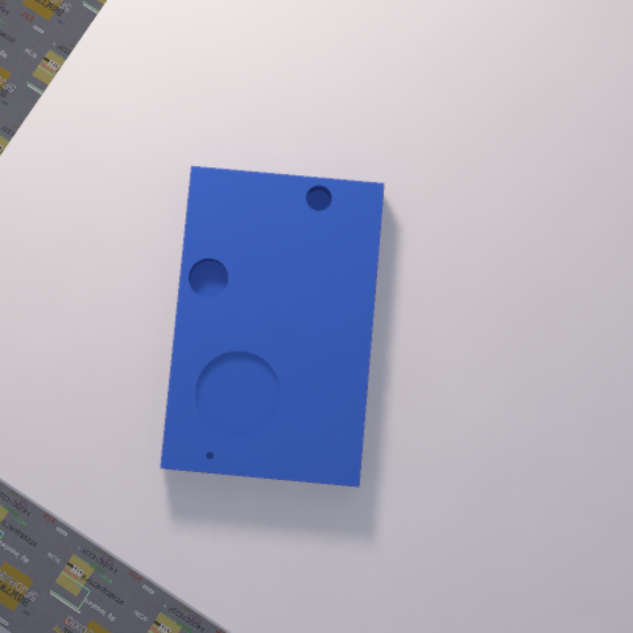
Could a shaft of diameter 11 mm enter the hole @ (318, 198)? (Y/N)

Y.

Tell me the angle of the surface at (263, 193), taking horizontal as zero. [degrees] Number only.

0

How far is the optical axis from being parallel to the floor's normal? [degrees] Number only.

6

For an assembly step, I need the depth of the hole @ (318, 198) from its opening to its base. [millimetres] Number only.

13

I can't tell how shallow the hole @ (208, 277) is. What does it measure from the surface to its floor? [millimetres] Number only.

10

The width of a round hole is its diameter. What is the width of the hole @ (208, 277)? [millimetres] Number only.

25

